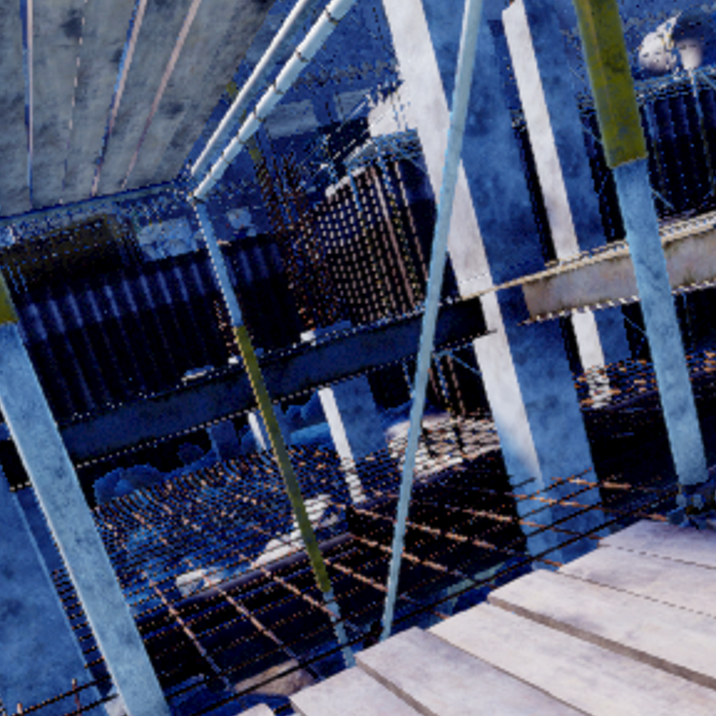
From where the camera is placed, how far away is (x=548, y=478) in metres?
7.55

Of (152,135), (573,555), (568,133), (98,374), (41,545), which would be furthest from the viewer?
(98,374)

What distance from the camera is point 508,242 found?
7.56m

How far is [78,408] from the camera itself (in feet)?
74.1

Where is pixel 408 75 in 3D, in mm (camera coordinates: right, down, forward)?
(490, -2450, 7870)

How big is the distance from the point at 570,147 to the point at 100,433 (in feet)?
33.8

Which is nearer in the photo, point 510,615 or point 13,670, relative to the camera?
point 510,615

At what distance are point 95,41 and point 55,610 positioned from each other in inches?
165

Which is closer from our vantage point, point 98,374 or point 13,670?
point 13,670

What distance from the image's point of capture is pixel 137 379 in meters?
23.2

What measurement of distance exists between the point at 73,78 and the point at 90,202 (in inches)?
78.8

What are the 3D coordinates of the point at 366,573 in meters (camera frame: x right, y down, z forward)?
(0.11, 2.58, 9.08)

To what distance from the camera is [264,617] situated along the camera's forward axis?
857 cm

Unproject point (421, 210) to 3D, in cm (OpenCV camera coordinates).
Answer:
(142, -298, 1810)

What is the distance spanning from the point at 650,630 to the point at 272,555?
13265 millimetres

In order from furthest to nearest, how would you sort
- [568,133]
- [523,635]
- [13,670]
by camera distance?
[568,133] → [13,670] → [523,635]

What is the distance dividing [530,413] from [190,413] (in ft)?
10.3

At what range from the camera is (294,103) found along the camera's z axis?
42.8m

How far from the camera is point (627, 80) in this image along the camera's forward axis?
2.02 metres

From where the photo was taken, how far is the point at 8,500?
5805 millimetres

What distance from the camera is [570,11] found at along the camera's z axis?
4941 cm

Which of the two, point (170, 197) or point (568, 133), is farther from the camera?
point (170, 197)

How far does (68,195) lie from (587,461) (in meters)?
5.15
